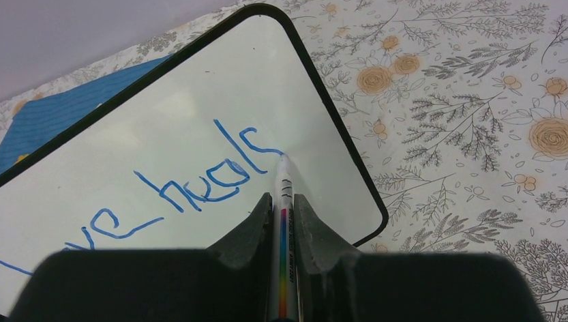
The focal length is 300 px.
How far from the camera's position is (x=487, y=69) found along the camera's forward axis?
31.1cm

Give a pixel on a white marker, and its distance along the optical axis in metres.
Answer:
(284,181), 0.165 metres

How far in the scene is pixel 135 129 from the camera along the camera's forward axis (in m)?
0.175

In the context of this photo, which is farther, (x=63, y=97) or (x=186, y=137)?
(x=63, y=97)

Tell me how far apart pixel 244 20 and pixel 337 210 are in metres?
0.151

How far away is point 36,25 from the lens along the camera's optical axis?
0.470 m

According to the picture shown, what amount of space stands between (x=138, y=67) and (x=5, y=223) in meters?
0.353

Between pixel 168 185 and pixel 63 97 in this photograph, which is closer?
pixel 168 185

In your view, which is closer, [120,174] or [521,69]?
[120,174]

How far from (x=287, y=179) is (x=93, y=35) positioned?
0.516 m

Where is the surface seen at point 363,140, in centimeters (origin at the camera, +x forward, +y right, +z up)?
(32.5, 8.8, 2.2)

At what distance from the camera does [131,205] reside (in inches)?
7.71

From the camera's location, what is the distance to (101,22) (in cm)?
48.4

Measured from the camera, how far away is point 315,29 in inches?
16.01

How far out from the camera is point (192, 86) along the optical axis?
0.169 m

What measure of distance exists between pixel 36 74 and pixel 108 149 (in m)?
0.540

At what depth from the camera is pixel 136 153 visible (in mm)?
181

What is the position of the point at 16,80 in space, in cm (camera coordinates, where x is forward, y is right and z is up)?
(55.6, -50.3, 15.2)

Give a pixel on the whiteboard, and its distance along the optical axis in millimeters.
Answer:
[199,93], 172 millimeters
